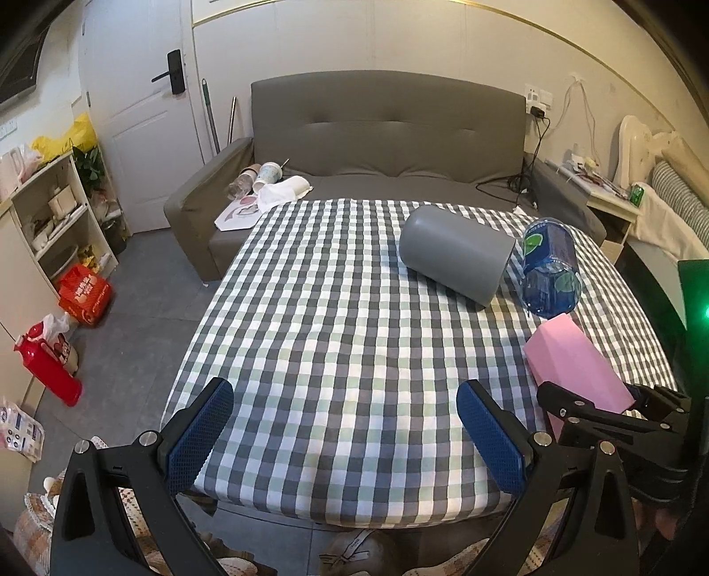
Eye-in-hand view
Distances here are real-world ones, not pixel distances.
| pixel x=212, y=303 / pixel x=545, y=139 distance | 58.6 inches |
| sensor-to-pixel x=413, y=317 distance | 9.2 inches |
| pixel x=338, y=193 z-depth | 34.5 inches |
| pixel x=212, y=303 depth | 10.0 inches |
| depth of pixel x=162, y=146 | 41.1 inches |
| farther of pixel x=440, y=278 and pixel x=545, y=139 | pixel x=545, y=139 |
